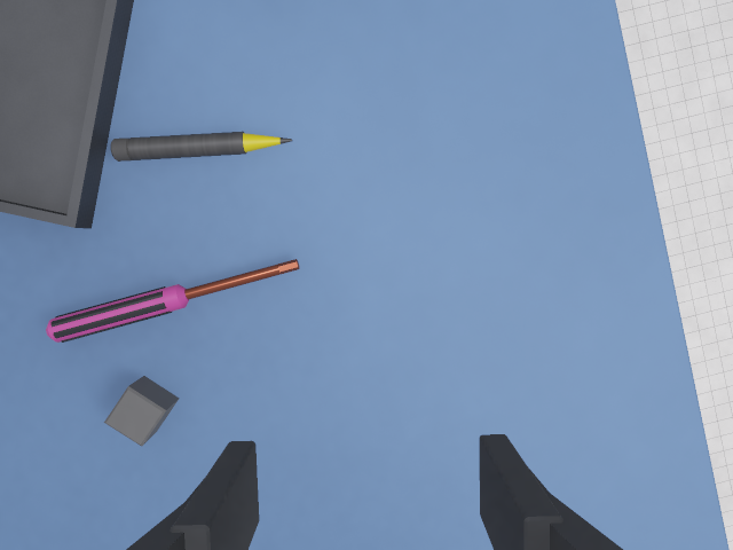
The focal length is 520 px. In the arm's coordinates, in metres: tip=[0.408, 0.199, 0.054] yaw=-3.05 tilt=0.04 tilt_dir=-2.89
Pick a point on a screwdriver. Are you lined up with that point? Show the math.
Screwdriver: at (148, 305)
Where the gripper would land: (359, 356)
Offset right in the picture ≈ -0.104 m
Offset up in the picture ≈ 0.033 m
Picture right, in the arm's axes = (cos(yaw), sin(yaw)) = (cos(-3.05), sin(-3.05)) = (-0.996, -0.091)
Picture up, in the arm's axes = (-sin(yaw), cos(yaw)) = (0.091, -0.996)
Move = offset right × picture right + offset up × picture up = -0.104 × (-0.996, -0.091) + 0.033 × (0.091, -0.996) = (0.107, -0.023) m
Target = tip + move = (0.408, 0.199) + (0.107, -0.023) = (0.515, 0.176) m
Length of the move = √(0.107² + (-0.023)²) = 0.109 m
Lined up (within 0.02 m)? 0.109 ≥ 0.02, so no
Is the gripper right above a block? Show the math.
Block: at (141, 410)
Where the gripper would land: (359, 356)
Offset right in the picture ≈ -0.107 m
Offset up in the picture ≈ -0.017 m
Picture right, in the arm's axes = (cos(yaw), sin(yaw)) = (cos(-3.05), sin(-3.05)) = (-0.996, -0.091)
Picture up, in the arm's axes = (-sin(yaw), cos(yaw)) = (0.091, -0.996)
Move = offset right × picture right + offset up × picture up = -0.107 × (-0.996, -0.091) + (-0.017) × (0.091, -0.996) = (0.105, 0.027) m
Target = tip + move = (0.408, 0.199) + (0.105, 0.027) = (0.513, 0.226) m
Length of the move = √(0.105² + 0.027²) = 0.108 m
Lined up (within 0.02 m)? 0.108 ≥ 0.02, so no
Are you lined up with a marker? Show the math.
Marker: at (190, 146)
Where the gripper would land: (359, 356)
Offset right in the picture ≈ -0.080 m
Offset up in the picture ≈ 0.110 m
Picture right, in the arm's axes = (cos(yaw), sin(yaw)) = (cos(-3.05), sin(-3.05)) = (-0.996, -0.091)
Picture up, in the arm's axes = (-sin(yaw), cos(yaw)) = (0.091, -0.996)
Move = offset right × picture right + offset up × picture up = -0.080 × (-0.996, -0.091) + 0.110 × (0.091, -0.996) = (0.090, -0.102) m
Target = tip + move = (0.408, 0.199) + (0.090, -0.102) = (0.498, 0.097) m
Length of the move = √(0.090² + (-0.102)²) = 0.136 m
Lined up (within 0.02 m)? 0.136 ≥ 0.02, so no
